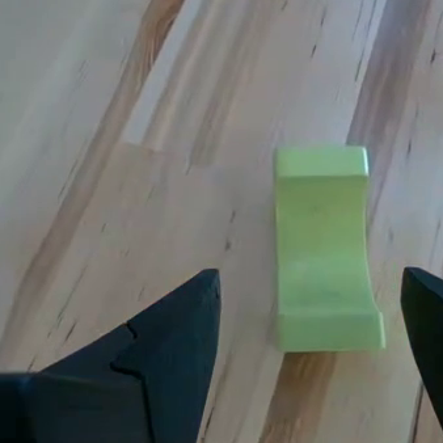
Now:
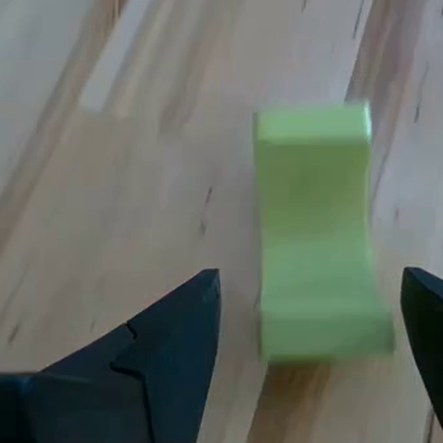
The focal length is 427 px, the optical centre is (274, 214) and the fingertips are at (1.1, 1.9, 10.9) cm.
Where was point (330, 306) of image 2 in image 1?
[335, 310]
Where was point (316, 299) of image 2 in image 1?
[323, 304]
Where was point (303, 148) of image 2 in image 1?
[313, 183]
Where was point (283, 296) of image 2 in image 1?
[295, 303]
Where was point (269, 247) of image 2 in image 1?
[283, 262]
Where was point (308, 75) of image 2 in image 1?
[317, 114]
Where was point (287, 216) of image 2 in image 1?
[300, 237]
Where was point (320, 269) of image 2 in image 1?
[326, 280]
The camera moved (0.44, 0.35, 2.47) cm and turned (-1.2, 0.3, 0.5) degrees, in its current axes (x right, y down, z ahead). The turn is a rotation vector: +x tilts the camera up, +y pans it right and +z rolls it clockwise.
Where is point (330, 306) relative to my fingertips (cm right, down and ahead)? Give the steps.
Same point in image 1: (335, 310)
Lens distortion: small
Corrected for the turn = (335, 310) rotated by (1.2, -0.3, -0.5) degrees = (333, 300)
Shift in y = 300 - 306 = -6 px, too small to triangulate
Estimated depth ≈ 9.7 cm
Right of the camera = (x - centre x) * depth / focal length = (330 - 274) * 9.7 / 427 = 1.3 cm
Down from the camera = (y - centre y) * depth / focal length = (306 - 214) * 9.7 / 427 = 2.1 cm
Offset = (right, down, depth) - fingertips = (1.3, 2.1, 9.7) - (1.1, 1.9, 10.9) = (0.2, 0.2, -1.2) cm
Between the fingers? yes
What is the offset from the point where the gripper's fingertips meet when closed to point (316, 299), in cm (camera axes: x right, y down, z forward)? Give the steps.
Same point in image 1: (323, 304)
Lens distortion: small
Corrected for the turn = (323, 304) rotated by (1.2, -0.3, -0.5) degrees = (321, 294)
Shift in x = 321 - 316 = 5 px, too small to triangulate
Estimated depth ≈ 10.0 cm
Right of the camera = (x - centre x) * depth / focal length = (316 - 274) * 10.0 / 427 = 1.0 cm
Down from the camera = (y - centre y) * depth / focal length = (299 - 214) * 10.0 / 427 = 2.0 cm
Offset = (right, down, depth) - fingertips = (1.0, 2.0, 10.0) - (1.1, 1.9, 10.9) = (-0.1, 0.1, -0.9) cm
Between the fingers? yes
